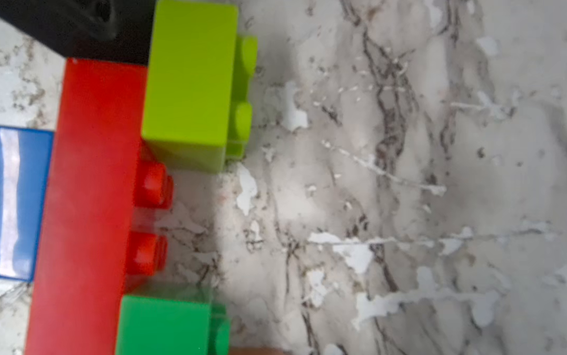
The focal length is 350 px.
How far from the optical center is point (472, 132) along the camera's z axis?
0.417ft

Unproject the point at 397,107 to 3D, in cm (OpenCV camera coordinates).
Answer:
(3.4, -2.0, 12.3)

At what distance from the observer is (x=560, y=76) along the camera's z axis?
0.14 meters

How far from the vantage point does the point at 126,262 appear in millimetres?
77

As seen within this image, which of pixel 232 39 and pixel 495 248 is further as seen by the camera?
pixel 495 248

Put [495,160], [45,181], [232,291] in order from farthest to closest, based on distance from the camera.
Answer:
[495,160] > [232,291] > [45,181]

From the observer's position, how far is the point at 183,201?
10.4cm

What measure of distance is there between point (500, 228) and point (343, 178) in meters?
0.05

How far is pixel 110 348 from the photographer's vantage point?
0.07 meters

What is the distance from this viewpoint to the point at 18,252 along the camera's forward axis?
0.07 m

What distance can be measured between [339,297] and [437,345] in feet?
0.10

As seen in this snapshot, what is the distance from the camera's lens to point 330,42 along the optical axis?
0.12 m

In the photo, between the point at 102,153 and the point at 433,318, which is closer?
the point at 102,153

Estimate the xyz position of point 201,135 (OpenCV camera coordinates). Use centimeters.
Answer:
(-1.9, -0.9, 7.9)

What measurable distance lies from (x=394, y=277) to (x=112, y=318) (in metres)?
0.08

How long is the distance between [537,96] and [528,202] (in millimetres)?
32

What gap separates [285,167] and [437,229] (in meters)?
0.05

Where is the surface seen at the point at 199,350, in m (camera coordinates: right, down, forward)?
(-0.018, 0.034, 0.070)

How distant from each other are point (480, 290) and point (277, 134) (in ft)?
0.25

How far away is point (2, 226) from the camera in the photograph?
0.07 m

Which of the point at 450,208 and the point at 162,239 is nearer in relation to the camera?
the point at 162,239

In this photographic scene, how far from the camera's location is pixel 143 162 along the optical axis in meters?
0.09

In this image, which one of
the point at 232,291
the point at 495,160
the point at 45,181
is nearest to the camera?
the point at 45,181
